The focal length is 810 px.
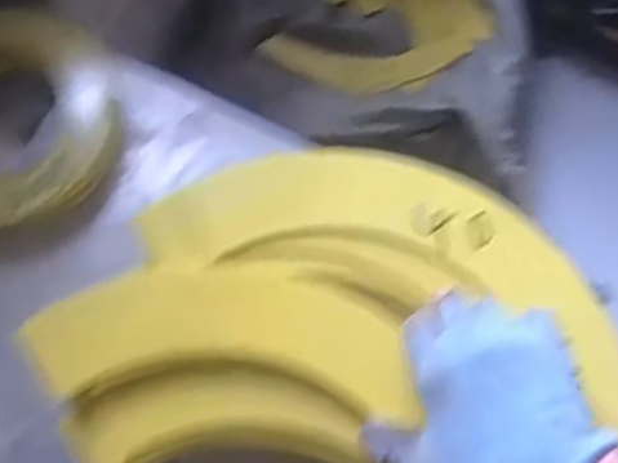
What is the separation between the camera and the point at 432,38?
49.06 inches

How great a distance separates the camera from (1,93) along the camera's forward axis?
27.27 inches

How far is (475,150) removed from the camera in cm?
121.9

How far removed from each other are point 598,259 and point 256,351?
1122 millimetres

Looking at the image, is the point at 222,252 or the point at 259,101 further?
the point at 259,101

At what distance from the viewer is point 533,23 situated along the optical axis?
1470mm

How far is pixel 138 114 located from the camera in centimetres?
65.7

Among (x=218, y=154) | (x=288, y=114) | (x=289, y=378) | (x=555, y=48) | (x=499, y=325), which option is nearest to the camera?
(x=499, y=325)

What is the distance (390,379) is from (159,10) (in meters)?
0.84

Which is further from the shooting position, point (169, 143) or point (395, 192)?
point (169, 143)

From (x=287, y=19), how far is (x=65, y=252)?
2.413ft

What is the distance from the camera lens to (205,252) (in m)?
0.51

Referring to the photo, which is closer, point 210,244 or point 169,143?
point 210,244

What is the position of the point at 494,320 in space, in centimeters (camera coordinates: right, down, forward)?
(10.0, 4.8, 43.3)

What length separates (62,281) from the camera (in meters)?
0.63

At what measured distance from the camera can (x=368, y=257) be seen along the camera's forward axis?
1.675 feet

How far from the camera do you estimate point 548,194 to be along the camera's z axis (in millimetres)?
1501

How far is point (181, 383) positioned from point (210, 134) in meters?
0.23

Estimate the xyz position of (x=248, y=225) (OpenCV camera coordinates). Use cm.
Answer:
(-3.9, -0.4, 51.8)

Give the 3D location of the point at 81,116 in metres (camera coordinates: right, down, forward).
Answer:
(-0.168, -0.085, 0.603)

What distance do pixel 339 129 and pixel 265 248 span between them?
25.39 inches

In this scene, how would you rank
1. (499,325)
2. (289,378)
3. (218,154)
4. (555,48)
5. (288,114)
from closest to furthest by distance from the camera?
1. (499,325)
2. (289,378)
3. (218,154)
4. (288,114)
5. (555,48)

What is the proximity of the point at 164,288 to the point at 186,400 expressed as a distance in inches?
2.76
